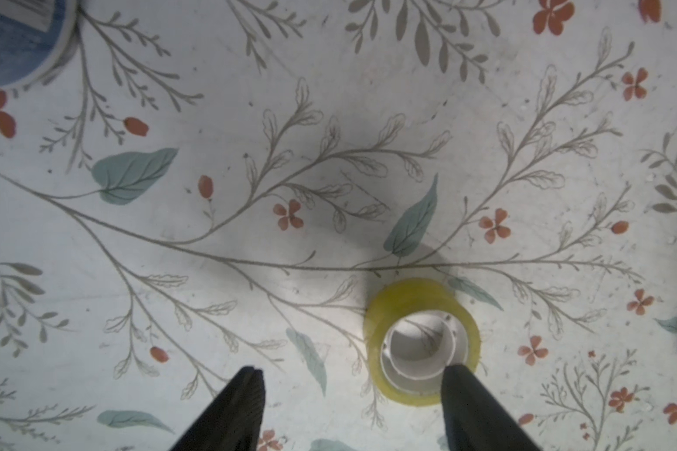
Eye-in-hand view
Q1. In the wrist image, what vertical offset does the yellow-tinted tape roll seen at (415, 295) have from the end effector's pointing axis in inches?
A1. 0.3 inches up

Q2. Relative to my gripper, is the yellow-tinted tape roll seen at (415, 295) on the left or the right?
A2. right

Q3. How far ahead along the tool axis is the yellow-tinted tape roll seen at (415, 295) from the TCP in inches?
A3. 1.1 inches

